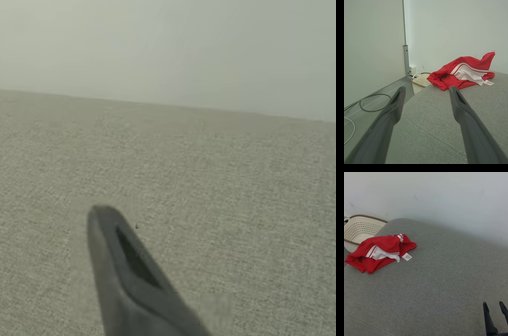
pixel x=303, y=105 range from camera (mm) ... 548
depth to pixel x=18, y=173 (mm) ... 305
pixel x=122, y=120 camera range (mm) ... 386
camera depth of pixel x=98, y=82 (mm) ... 594
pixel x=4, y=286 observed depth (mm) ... 221
